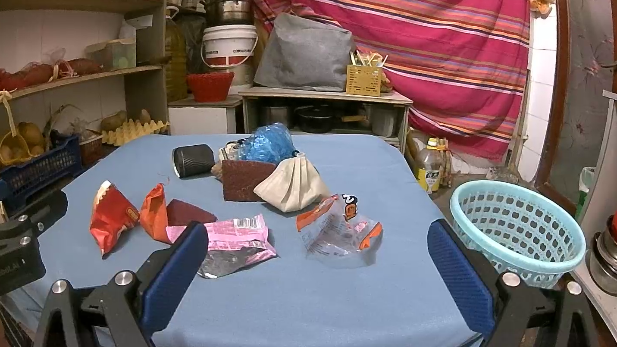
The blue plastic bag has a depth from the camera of 16.2in.
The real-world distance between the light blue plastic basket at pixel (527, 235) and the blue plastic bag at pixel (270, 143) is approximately 20.0in.
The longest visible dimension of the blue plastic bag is 3.5in.
